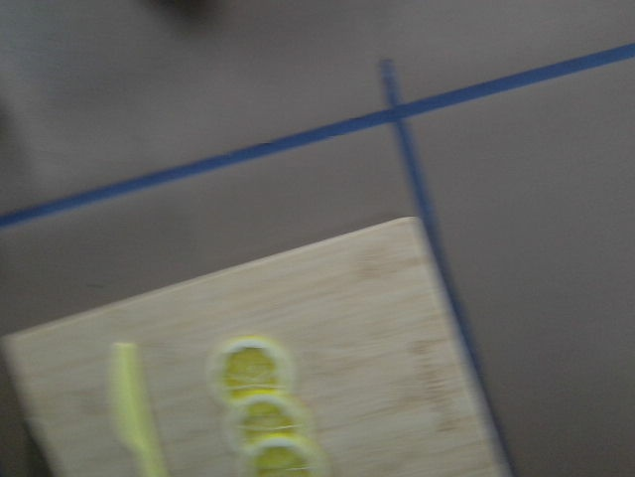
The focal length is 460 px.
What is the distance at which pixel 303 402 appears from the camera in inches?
13.43

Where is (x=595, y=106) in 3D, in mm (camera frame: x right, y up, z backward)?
(204, 99, -338)

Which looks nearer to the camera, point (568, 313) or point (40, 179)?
point (568, 313)

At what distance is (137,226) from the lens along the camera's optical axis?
1.193 feet

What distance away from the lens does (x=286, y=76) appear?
35.3 centimetres

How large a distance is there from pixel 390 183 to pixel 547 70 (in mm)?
141

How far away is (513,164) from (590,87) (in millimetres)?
78

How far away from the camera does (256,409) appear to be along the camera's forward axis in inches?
13.50

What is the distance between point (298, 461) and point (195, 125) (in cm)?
26.6

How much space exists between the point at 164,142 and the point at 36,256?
139 mm

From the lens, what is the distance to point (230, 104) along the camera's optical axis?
14.05 inches

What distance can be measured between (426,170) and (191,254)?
191 mm

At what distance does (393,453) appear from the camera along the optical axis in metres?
0.34

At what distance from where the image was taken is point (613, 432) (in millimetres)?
337

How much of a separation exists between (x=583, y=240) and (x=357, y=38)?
0.23 m

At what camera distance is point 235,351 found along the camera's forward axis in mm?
344

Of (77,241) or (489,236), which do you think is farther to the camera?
(77,241)

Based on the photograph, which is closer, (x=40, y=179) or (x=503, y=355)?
(x=503, y=355)

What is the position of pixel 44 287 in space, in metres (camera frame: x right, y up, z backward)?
(-0.220, -0.037, -0.370)

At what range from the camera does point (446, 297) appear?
1.132 feet

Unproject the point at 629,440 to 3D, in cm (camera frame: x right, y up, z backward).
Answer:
(22.9, -14.7, -33.7)
